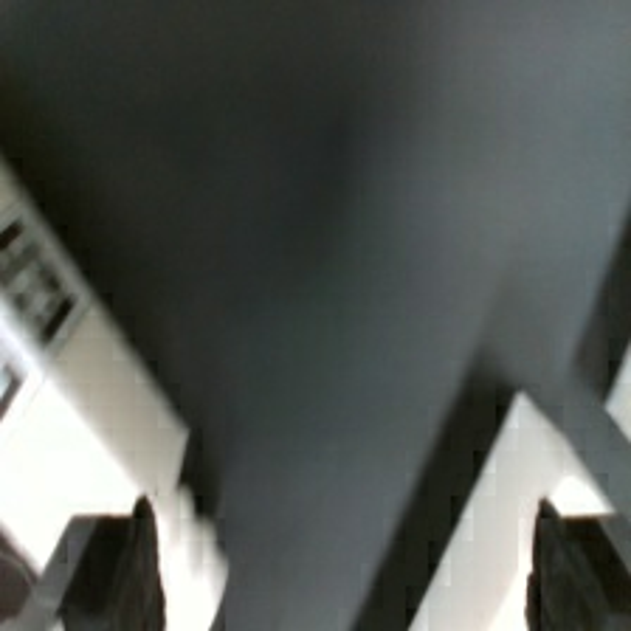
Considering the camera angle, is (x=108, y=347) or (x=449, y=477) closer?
(x=108, y=347)

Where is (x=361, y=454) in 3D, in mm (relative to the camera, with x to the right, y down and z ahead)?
(15, 29, 159)

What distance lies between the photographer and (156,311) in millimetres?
143

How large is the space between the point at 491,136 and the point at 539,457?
5.9 centimetres

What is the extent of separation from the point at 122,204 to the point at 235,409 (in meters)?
0.051

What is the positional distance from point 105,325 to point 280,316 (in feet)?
0.176

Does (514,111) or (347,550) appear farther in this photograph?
(347,550)

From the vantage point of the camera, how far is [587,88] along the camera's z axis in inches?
5.43

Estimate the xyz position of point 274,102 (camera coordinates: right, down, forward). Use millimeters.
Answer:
(-13, -35, 132)

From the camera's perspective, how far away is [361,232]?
0.467 feet

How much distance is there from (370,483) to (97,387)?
0.300ft

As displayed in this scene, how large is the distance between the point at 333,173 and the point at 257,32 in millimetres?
32

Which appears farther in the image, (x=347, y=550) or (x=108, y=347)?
(x=347, y=550)

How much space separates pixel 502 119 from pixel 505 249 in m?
0.024

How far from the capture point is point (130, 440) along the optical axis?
12.6 cm

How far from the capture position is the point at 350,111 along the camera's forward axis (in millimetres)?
134

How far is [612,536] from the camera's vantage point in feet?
0.246

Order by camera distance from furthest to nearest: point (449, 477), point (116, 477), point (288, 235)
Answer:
point (449, 477) → point (288, 235) → point (116, 477)

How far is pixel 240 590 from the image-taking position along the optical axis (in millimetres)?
167

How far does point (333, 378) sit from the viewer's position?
152mm

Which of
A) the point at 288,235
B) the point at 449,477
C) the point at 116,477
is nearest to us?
the point at 116,477

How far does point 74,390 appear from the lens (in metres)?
0.117

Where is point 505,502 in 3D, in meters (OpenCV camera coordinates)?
(0.061, 0.036, 0.148)
